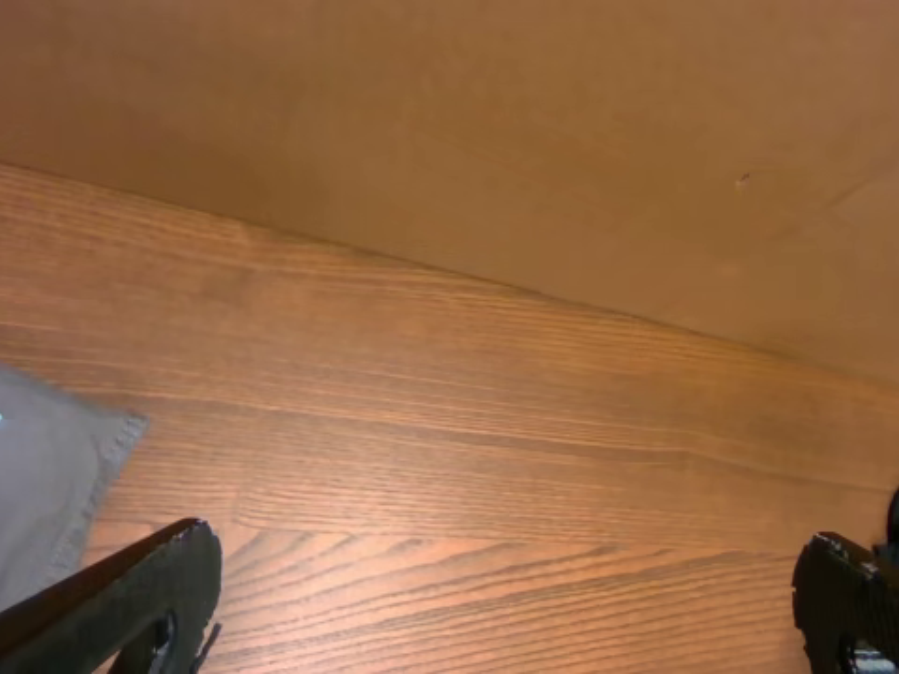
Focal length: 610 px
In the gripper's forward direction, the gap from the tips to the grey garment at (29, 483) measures 0.184 metres.
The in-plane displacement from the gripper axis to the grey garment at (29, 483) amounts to 0.258 metres to the left and 0.139 metres down.
